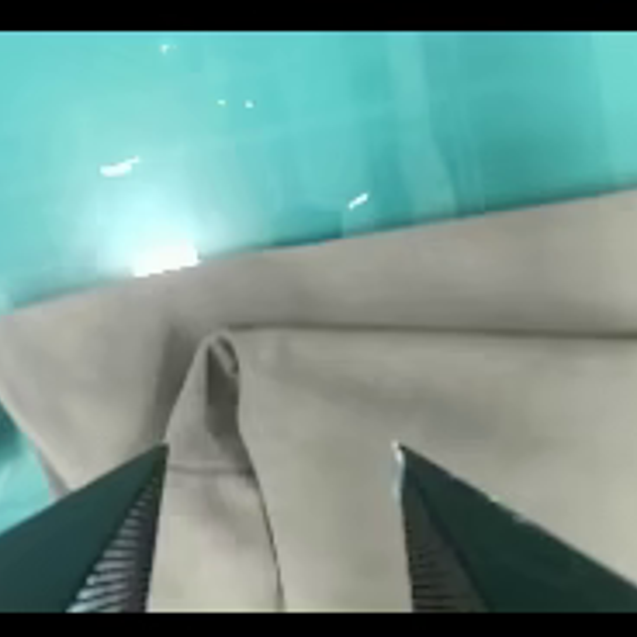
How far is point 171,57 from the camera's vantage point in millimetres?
259

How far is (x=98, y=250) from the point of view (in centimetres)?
26.2

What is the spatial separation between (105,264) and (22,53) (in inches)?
2.78

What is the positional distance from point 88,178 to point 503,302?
0.136 meters

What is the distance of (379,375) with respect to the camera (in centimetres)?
26.2

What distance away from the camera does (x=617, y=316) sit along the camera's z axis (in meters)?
0.262

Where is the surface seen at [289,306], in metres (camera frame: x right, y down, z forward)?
(-0.009, -0.004, 0.263)

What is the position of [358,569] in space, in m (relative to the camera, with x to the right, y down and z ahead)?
(0.013, 0.081, 0.266)

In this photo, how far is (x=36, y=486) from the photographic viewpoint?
0.876 feet

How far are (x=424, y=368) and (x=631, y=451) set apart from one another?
0.070m

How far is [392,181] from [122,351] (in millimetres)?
101

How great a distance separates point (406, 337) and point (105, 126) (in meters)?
0.115

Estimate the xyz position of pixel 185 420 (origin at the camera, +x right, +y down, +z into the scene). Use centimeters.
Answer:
(-4.2, 3.3, 26.3)

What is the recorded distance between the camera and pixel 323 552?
26.6cm

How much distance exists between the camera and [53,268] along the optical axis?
0.263 metres

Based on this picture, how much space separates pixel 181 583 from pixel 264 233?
11.6 centimetres

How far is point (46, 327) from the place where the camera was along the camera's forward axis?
0.865 ft

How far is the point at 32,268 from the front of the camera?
263mm
